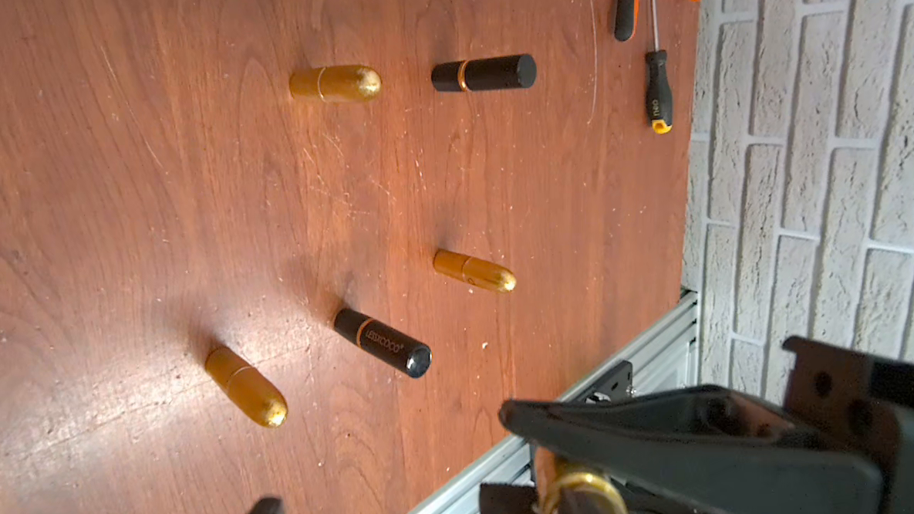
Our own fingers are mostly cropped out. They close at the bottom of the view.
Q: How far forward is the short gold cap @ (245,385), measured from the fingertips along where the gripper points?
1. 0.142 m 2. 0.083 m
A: 1. 0.142 m
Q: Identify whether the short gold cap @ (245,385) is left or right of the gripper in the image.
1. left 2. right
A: 1. left
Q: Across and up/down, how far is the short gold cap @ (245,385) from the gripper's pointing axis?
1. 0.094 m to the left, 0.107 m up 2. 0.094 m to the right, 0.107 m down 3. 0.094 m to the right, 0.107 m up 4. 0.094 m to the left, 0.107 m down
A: 4. 0.094 m to the left, 0.107 m down
